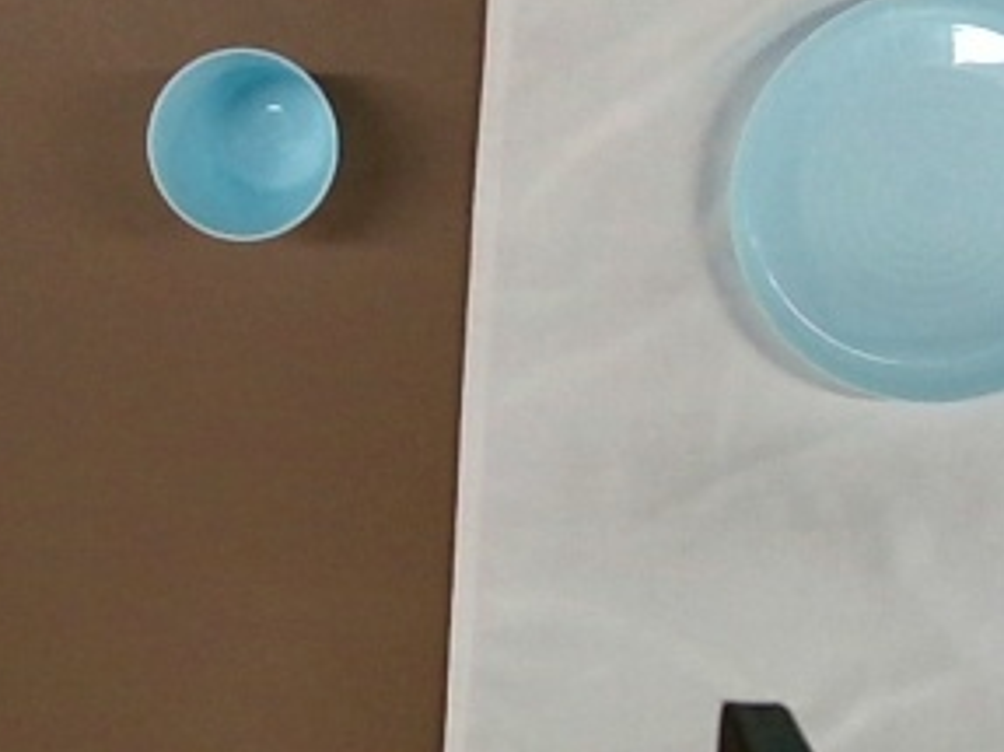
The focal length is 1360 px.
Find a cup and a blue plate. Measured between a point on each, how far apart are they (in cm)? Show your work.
Cup: at (243, 148), depth ~ 62.0 cm
Blue plate: at (939, 194), depth ~ 60.3 cm
Difference across the image ~ 31.3 cm
Depth difference = 62.0 - 60.3 = 1.7 cm
Total distance = sqrt(difference across the image**2 + depth difference**2) = sqrt(31.3**2 + 1.7**2) = 31.3 cm
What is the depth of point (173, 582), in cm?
65.4
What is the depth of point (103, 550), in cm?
65.4
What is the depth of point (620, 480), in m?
0.634
